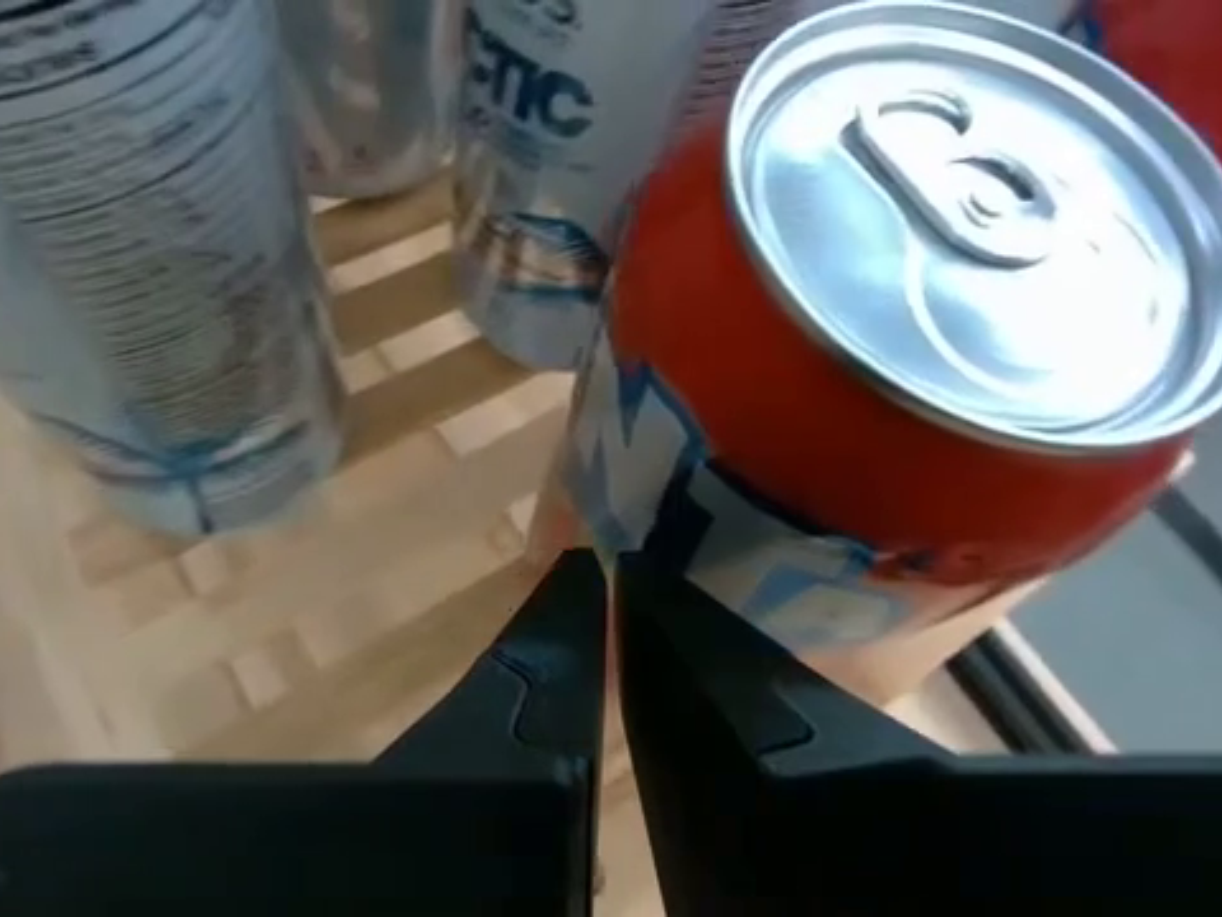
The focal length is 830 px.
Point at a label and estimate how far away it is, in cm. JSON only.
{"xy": [787, 571], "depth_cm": 9.2}
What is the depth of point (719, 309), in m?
0.082
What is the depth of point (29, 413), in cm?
12.9
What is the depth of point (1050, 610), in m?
1.272
